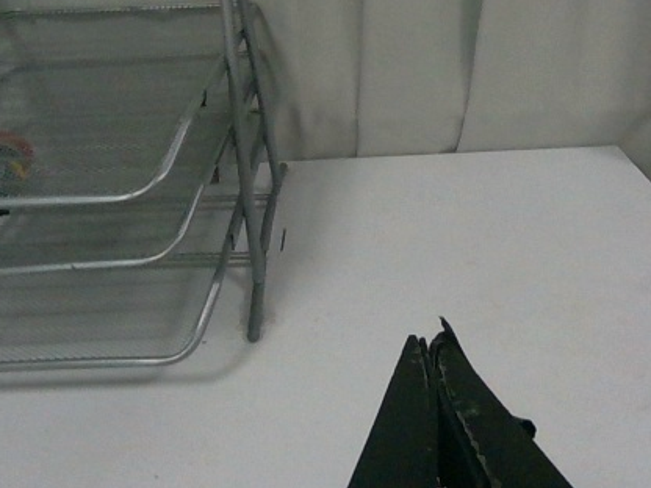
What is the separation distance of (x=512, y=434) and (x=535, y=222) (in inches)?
21.80

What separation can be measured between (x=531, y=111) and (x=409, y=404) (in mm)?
667

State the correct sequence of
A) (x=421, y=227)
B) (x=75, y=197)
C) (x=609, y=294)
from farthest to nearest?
(x=421, y=227) > (x=609, y=294) > (x=75, y=197)

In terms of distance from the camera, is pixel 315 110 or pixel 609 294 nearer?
pixel 609 294

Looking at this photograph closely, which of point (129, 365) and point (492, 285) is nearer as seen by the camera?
point (129, 365)

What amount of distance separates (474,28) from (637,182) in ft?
0.787

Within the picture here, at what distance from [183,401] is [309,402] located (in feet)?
0.284

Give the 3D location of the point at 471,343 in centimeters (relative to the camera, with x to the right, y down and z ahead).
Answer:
(11.0, 7.4, 46.7)

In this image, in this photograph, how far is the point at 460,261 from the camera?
0.554 m

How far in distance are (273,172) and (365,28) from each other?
0.177m

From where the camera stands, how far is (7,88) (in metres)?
0.555

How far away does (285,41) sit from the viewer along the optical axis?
632 millimetres

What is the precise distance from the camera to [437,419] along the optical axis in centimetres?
7.9

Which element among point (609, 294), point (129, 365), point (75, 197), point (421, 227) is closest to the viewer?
point (75, 197)

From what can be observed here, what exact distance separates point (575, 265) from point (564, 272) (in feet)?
0.058

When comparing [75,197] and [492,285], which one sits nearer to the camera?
[75,197]

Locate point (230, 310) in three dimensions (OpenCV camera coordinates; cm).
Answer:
(-7.7, 5.4, 51.6)

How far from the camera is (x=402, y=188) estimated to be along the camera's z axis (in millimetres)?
667

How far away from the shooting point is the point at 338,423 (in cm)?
41.4

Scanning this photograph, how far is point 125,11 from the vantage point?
612 mm

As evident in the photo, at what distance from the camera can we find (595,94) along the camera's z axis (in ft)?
2.197

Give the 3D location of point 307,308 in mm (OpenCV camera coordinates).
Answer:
(-14, 52, 512)

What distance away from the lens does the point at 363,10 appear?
0.606 metres
